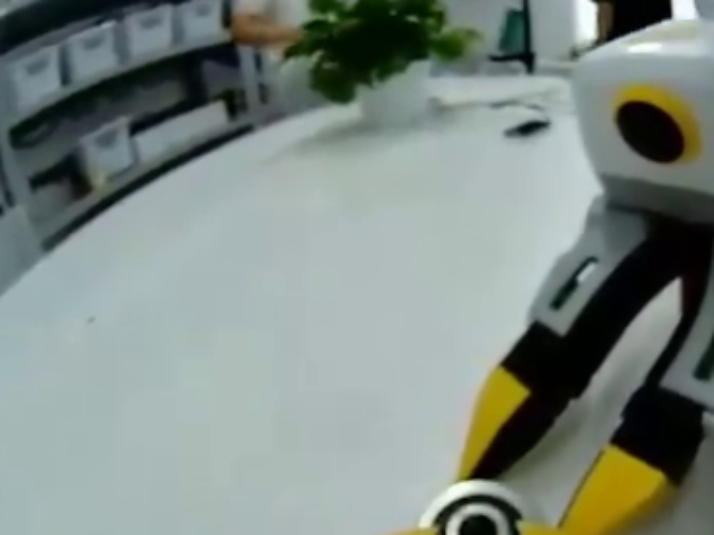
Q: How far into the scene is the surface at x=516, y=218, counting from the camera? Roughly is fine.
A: 33 cm.
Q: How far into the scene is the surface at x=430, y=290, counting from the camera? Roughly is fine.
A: 26 cm.
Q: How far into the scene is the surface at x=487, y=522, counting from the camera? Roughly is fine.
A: 10 cm.
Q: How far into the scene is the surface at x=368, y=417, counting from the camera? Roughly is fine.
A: 18 cm.
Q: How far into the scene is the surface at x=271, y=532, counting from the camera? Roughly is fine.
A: 14 cm.
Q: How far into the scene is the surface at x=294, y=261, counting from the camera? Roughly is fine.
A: 34 cm.
